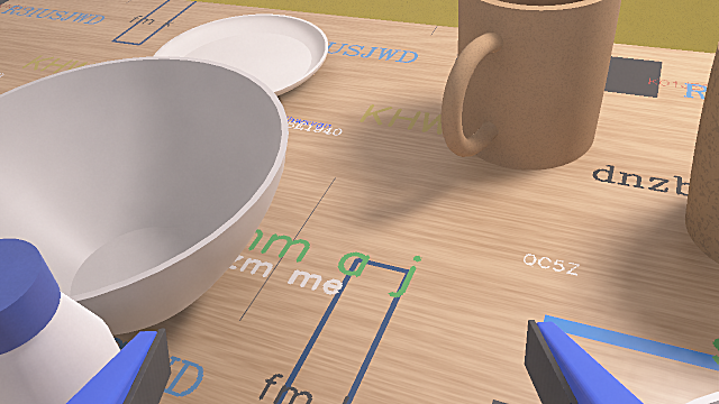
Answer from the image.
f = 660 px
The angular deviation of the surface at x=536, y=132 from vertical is 1°.
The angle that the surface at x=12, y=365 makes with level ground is 71°.
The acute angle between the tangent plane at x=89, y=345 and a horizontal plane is 71°.
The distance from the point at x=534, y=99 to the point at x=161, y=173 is 20.0 cm.
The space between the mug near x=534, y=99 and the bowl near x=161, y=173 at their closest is 7.7 cm.
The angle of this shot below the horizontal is 41°.
